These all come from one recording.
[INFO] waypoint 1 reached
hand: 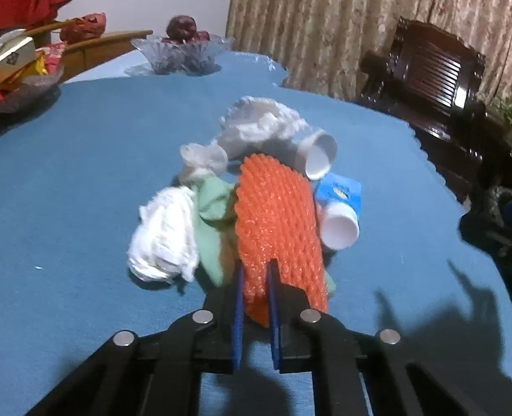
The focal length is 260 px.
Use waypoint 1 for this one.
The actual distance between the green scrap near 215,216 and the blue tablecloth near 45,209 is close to 166 mm.
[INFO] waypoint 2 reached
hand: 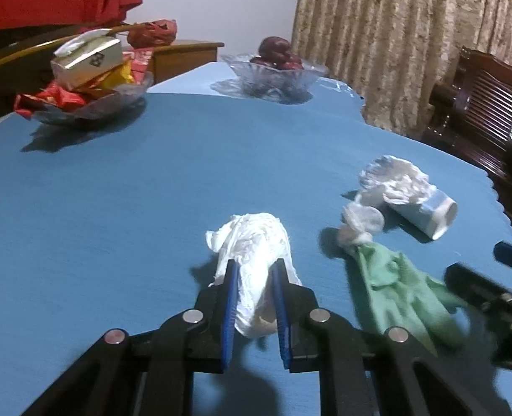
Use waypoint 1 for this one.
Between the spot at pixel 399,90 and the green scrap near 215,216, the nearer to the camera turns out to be the green scrap near 215,216.
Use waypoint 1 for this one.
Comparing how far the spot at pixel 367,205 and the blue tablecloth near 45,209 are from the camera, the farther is the spot at pixel 367,205.
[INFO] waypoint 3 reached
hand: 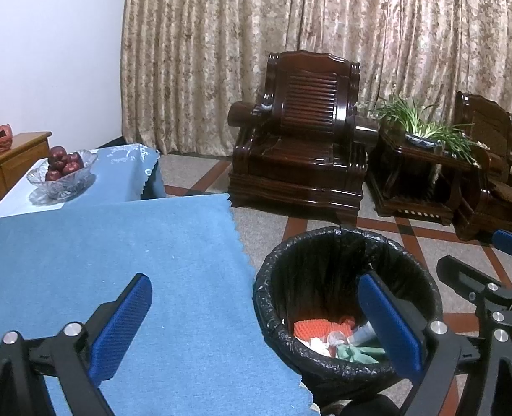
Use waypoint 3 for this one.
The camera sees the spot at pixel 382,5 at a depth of 1360 mm.
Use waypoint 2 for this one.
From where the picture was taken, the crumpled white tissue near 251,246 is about 128 mm away.
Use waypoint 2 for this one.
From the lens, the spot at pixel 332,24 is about 1776 mm away.
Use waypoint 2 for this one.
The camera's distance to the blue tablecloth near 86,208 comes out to 233 mm.
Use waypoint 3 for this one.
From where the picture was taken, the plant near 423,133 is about 1364 mm away.
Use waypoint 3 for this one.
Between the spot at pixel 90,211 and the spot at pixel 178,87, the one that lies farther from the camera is the spot at pixel 178,87.
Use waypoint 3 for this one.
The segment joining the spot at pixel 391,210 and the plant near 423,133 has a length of 558 mm.
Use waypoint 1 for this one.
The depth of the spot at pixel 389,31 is 1381 mm.
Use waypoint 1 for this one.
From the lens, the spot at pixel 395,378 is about 47 mm away.
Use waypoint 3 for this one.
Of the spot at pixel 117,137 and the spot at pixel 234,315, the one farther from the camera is the spot at pixel 117,137.
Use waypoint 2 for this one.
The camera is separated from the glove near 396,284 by 181 mm.
